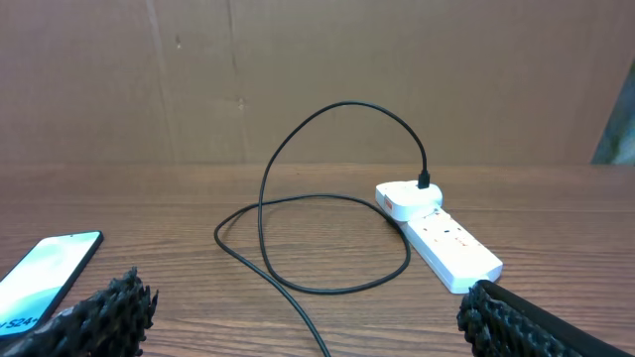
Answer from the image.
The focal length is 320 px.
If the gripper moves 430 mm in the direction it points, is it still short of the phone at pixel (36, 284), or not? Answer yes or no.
No.
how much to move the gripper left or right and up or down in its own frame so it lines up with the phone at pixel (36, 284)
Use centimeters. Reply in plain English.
To line the gripper up with the phone at pixel (36, 284) in its own frame, it should move 30.0 cm to the left and 17.6 cm down.
